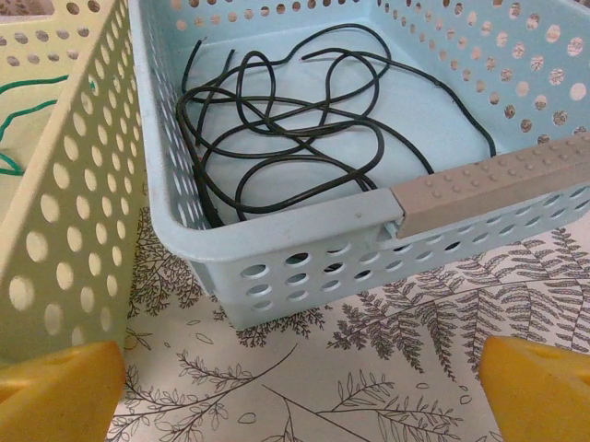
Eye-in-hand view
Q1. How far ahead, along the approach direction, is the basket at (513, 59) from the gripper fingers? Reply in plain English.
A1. The remaining forward travel before the fingers are even with the basket at (513, 59) is 15.9 centimeters.

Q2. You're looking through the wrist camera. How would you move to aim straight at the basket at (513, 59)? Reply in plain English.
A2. For the TCP to aim directly at the basket at (513, 59), the required in-plane correction is 12.7 centimeters to the right and 6.9 centimeters up.

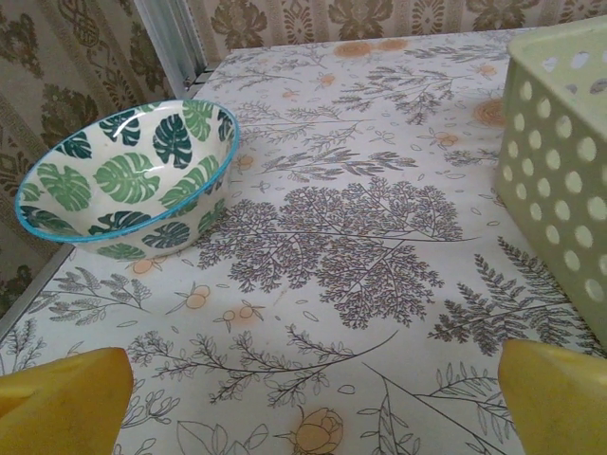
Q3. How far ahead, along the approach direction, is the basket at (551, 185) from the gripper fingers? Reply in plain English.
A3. The remaining forward travel before the fingers are even with the basket at (551, 185) is 7.7 centimeters.

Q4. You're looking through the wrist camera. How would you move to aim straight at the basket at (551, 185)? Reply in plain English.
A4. For the TCP to aim directly at the basket at (551, 185), the required in-plane correction is 10.0 centimeters to the right and 2.1 centimeters up.

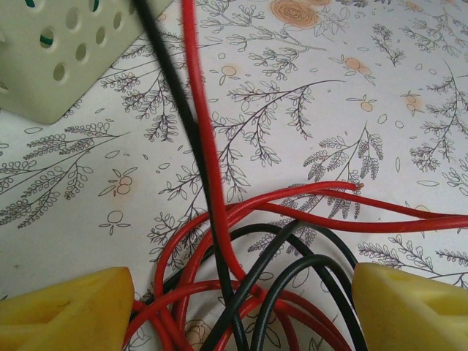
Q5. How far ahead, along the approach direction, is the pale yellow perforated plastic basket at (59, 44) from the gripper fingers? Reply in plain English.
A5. The remaining forward travel before the fingers are even with the pale yellow perforated plastic basket at (59, 44) is 5.2 centimeters.

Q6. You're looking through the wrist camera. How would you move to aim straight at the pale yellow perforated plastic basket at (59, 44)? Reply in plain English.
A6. For the TCP to aim directly at the pale yellow perforated plastic basket at (59, 44), the required in-plane correction is 7.1 centimeters to the left and 7.0 centimeters up.

